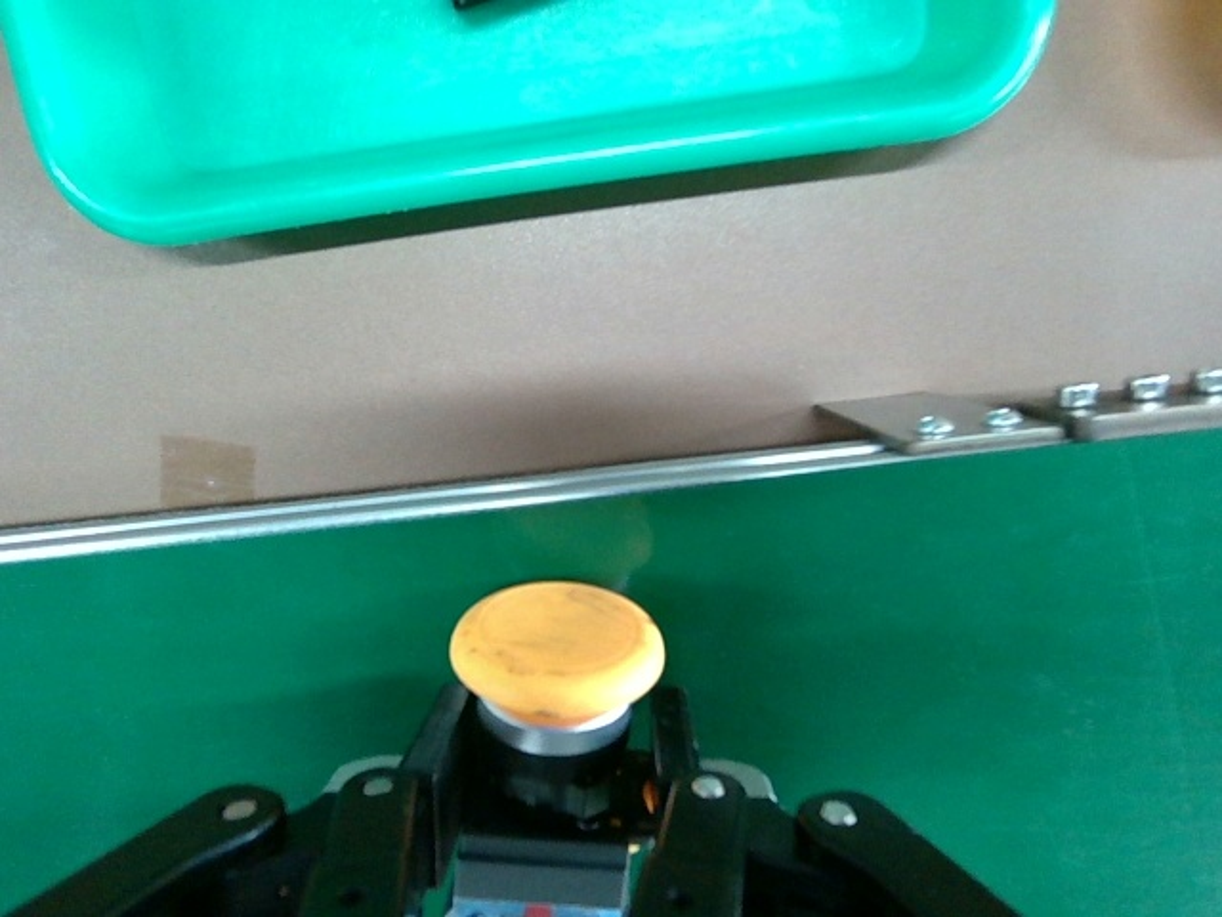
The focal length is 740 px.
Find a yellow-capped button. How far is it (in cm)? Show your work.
Pixel: (558, 654)
Edge pixels: (451, 654), (663, 654)
Apparent size = 663 - 451 = 212 px
Physical size ~ 3.8 cm
Distance from the camera = focal length * physical size / apparent size = 740 * 3.8 / 212 = 13.3 cm
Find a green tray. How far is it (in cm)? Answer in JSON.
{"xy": [193, 123], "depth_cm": 20.6}
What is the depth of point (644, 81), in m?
0.201
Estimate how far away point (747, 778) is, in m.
0.134
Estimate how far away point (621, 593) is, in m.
0.158
